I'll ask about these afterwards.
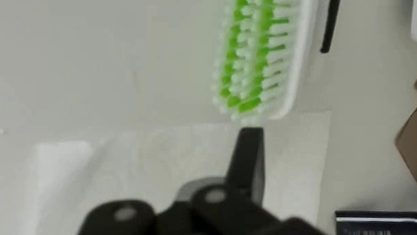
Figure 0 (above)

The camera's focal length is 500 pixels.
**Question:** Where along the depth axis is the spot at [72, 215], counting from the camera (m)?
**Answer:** 0.252 m

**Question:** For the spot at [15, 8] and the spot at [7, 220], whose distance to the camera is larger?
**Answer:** the spot at [7, 220]

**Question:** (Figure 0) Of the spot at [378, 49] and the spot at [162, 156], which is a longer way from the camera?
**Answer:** the spot at [378, 49]

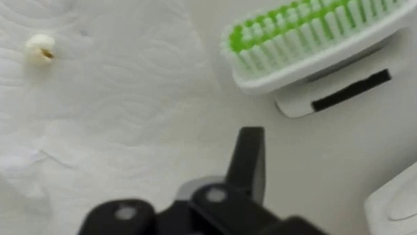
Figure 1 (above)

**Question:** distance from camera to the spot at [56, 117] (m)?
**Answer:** 0.312 m

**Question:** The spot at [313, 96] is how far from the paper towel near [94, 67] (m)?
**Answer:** 0.125 m

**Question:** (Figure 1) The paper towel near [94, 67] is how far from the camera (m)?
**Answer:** 0.297 m

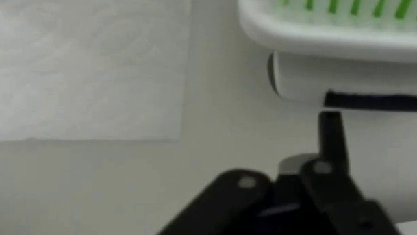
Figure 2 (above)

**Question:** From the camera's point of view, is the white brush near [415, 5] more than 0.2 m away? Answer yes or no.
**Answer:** no

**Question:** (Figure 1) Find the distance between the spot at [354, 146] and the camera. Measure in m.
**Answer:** 0.317 m

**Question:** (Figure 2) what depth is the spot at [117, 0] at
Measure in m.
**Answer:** 0.171 m

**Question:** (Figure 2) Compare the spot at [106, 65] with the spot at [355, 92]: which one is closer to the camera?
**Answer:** the spot at [355, 92]

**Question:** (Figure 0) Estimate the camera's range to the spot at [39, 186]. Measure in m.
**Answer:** 0.237 m

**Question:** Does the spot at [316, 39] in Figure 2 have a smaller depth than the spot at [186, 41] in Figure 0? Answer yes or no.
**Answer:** yes

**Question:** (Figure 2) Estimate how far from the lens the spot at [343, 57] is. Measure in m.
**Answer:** 0.128 m

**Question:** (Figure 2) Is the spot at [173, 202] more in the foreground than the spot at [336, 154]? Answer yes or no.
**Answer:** no

